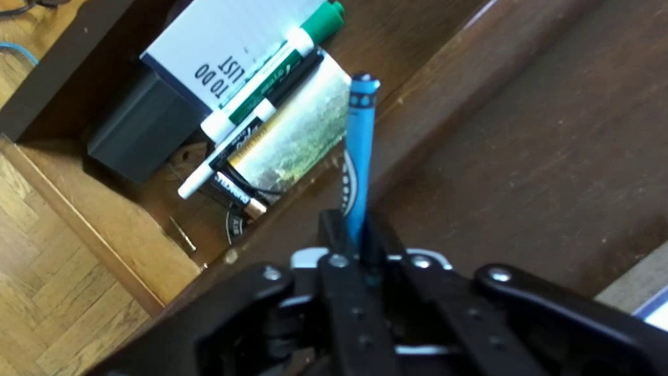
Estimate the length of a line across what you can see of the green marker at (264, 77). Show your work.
Actual span ~ 12.1 cm
Edges: (206, 133), (341, 5)
Apparent span = sqrt((341 - 206)**2 + (133 - 5)**2) = 186 px
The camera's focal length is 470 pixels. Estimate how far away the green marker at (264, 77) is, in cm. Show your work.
Depth = focal length * actual span / apparent span = 470 * 12.1 / 186 = 30.6 cm
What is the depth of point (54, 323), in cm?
104.1
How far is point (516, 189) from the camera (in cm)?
21.4
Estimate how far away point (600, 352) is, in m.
0.10
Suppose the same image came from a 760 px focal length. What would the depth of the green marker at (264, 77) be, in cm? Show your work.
Depth = focal length * actual span / apparent span = 760 * 12.1 / 186 = 49.4 cm
